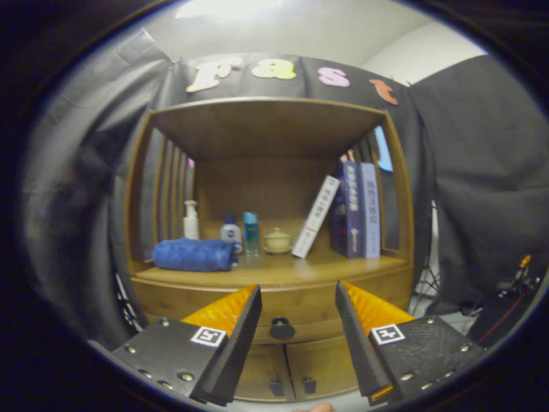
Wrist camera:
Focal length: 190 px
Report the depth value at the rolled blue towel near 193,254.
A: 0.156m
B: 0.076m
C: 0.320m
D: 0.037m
C
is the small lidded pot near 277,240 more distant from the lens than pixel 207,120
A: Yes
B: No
A
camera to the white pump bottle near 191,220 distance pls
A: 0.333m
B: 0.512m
B
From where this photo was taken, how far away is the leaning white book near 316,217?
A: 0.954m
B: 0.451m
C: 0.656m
B
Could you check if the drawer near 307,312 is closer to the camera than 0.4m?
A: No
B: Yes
B
